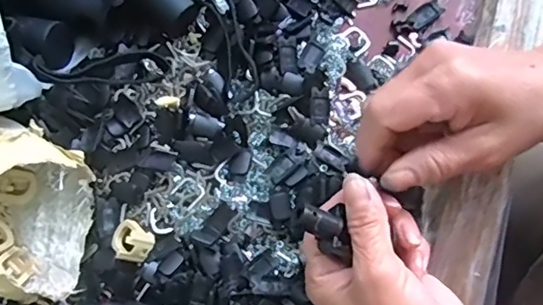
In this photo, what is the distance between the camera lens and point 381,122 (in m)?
0.251

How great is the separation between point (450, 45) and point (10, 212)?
28.1 cm

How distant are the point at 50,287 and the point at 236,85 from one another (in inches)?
6.83

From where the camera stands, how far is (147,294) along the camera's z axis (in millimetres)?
325

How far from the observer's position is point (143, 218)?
1.110ft

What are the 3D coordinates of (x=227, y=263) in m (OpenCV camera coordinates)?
(-0.027, 0.068, 0.319)

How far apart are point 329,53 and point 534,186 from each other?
214mm

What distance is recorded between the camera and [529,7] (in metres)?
0.348

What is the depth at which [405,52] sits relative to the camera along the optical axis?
358 mm

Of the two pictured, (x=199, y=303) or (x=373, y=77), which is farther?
(x=373, y=77)

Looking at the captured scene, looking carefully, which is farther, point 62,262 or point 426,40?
point 426,40

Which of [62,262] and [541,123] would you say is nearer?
[541,123]

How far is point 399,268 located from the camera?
245 millimetres

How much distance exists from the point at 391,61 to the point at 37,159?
23.4cm

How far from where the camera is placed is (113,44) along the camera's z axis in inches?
14.10

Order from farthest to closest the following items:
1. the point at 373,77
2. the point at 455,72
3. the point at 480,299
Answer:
the point at 373,77 > the point at 480,299 > the point at 455,72

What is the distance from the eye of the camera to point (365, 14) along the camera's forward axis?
366 millimetres

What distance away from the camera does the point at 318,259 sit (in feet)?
0.888

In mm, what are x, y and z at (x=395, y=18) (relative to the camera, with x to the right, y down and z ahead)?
(86, -93, 365)

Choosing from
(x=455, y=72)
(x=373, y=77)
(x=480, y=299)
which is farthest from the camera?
(x=373, y=77)

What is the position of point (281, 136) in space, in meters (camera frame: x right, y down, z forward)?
(0.006, -0.010, 0.340)

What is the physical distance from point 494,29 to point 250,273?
22.5cm

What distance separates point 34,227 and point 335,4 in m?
0.246
